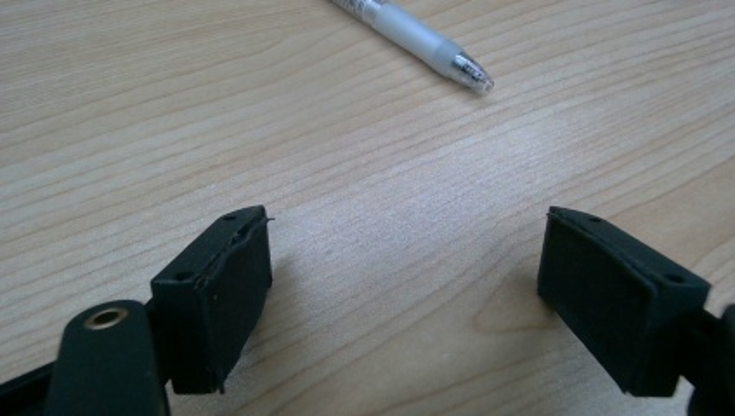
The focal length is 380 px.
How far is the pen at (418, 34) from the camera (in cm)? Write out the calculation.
Physical size ≈ 1.1 cm
Endpoints: (409, 48), (426, 24)
Apparent size = √((426 − 409)² + (48 − 24)²) = 29 px
Depth = focal length × physical size / apparent size = 380 × 1.1 / 29 = 14.4 cm
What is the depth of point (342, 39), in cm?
15.4
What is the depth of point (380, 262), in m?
0.11
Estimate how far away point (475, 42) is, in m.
0.15
